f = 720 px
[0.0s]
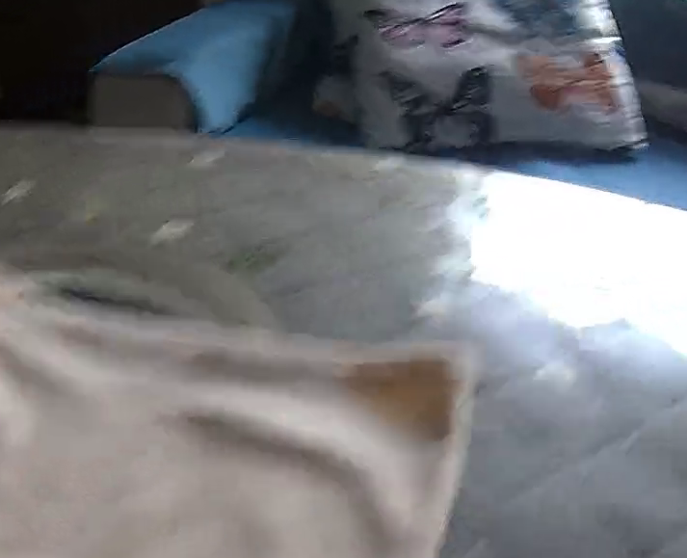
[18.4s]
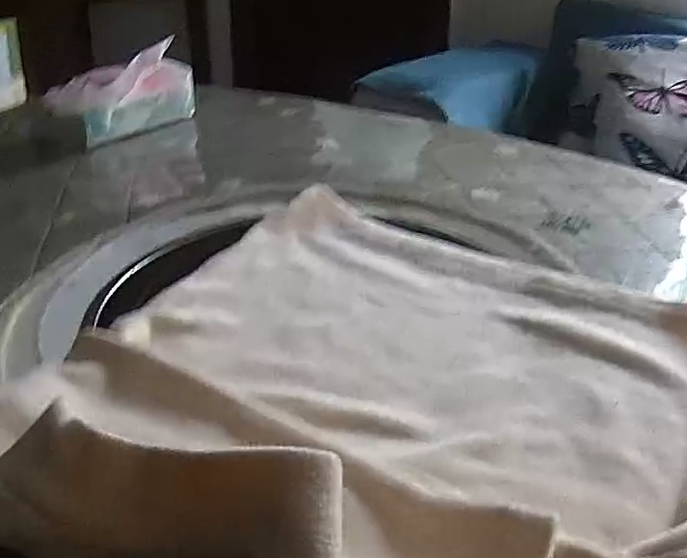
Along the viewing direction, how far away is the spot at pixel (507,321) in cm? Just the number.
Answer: 34.8
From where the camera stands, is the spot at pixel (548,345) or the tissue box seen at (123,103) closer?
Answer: spot at pixel (548,345)
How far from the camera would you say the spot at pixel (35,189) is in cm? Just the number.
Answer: 52.1
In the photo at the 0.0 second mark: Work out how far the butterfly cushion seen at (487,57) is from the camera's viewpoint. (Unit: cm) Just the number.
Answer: 139.7
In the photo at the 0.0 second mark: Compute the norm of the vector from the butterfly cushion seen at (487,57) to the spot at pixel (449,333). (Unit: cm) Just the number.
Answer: 116.9
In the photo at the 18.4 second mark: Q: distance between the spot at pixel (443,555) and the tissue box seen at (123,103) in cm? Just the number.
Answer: 52.9
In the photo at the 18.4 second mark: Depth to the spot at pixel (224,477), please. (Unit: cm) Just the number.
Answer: 15.4
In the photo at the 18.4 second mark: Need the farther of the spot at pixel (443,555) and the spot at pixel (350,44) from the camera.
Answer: spot at pixel (350,44)
